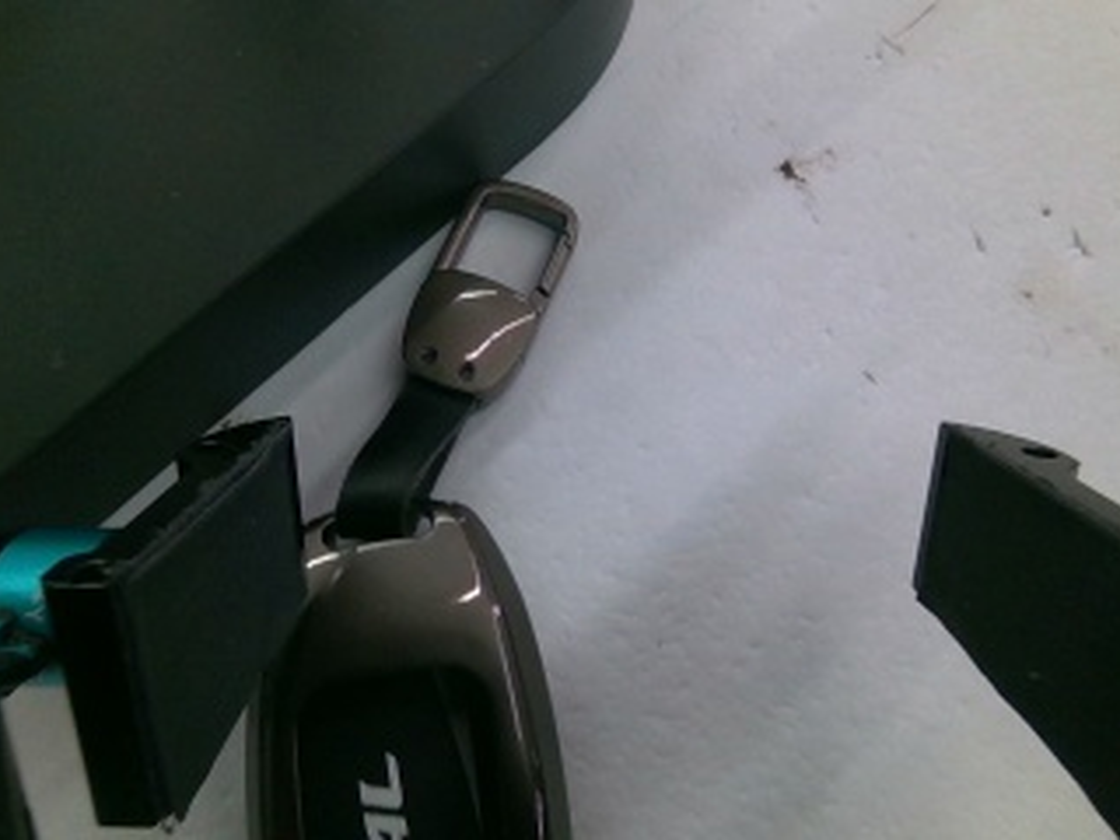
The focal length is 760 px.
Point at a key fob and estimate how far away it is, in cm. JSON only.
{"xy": [404, 722], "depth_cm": 10.5}
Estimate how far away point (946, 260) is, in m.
0.146
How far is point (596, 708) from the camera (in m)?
0.120
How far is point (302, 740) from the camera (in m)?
0.102
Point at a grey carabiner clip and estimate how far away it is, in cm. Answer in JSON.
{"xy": [470, 323], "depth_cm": 12.7}
